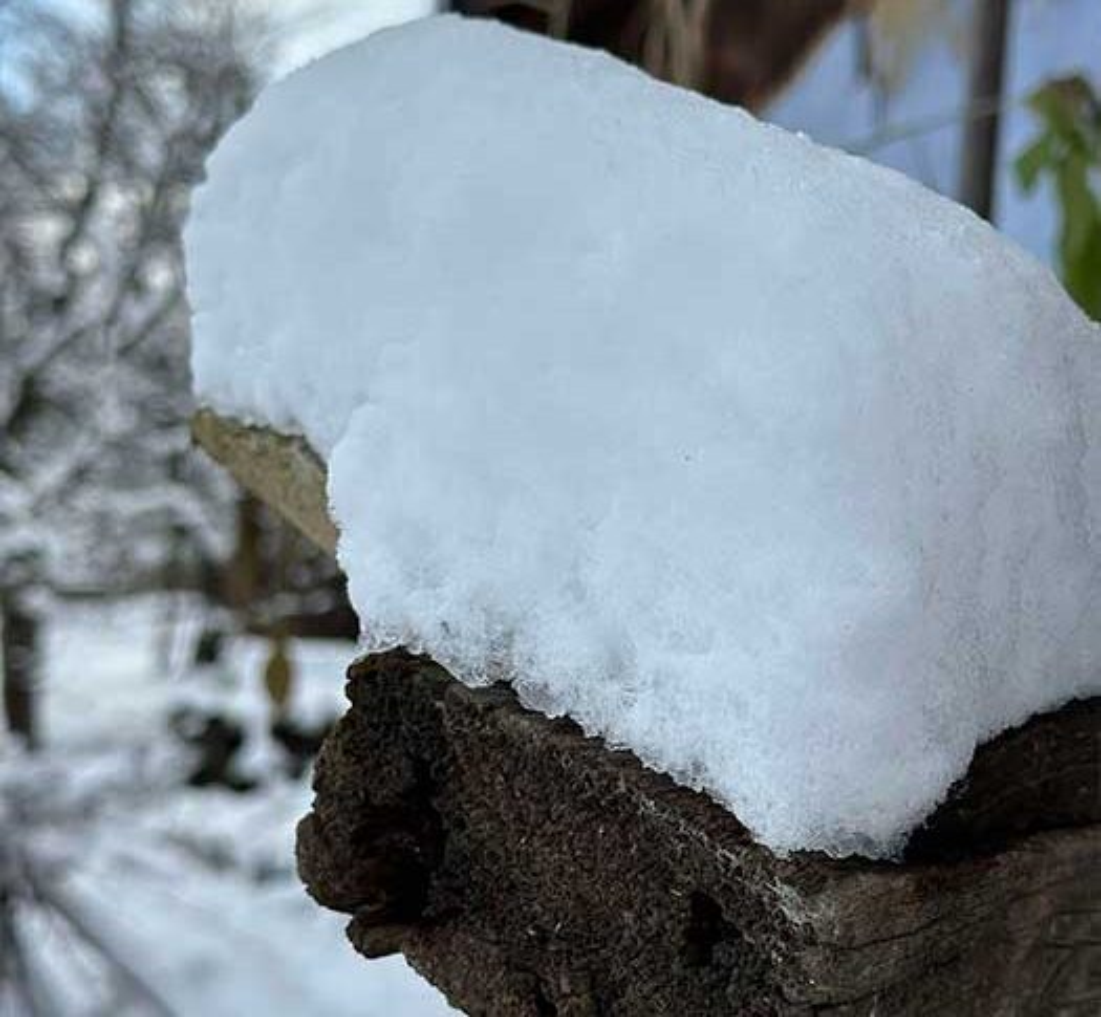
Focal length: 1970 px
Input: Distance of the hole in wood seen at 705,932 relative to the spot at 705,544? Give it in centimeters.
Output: I'd say 9.5cm.
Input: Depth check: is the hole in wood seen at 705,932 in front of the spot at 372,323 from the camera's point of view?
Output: Yes.
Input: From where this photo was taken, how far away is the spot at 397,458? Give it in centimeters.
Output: The spot at 397,458 sits about 57.6cm away.
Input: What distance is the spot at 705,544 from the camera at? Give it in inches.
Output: It's about 18.9in away.
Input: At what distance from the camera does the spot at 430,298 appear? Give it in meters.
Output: 0.597m.
